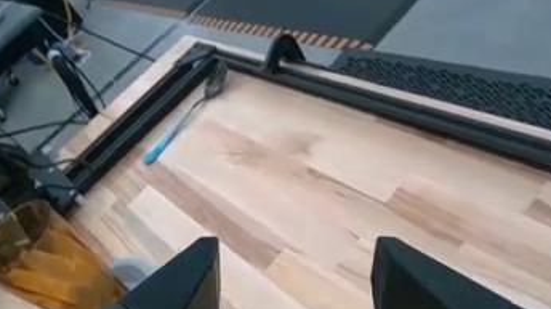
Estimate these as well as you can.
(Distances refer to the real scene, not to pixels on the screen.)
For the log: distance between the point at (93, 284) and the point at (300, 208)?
About 0.234 meters
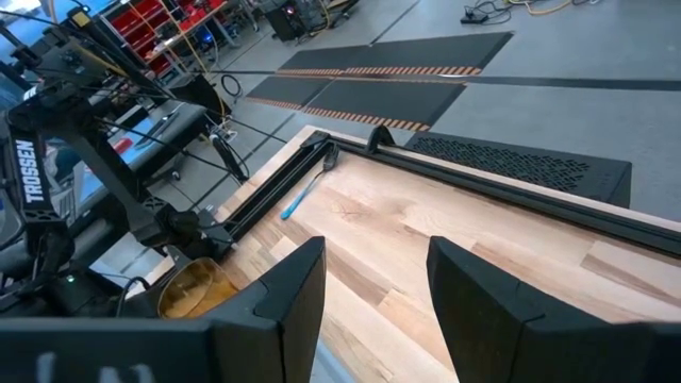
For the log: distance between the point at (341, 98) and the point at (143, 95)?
About 2.146 meters
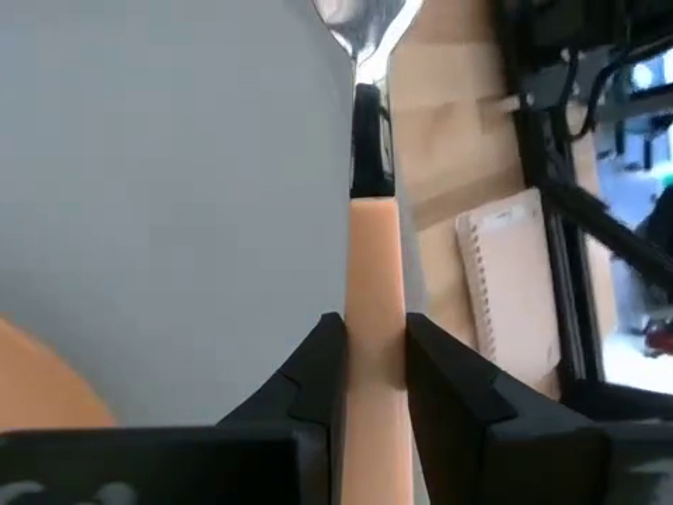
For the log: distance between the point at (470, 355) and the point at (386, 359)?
About 0.020 meters
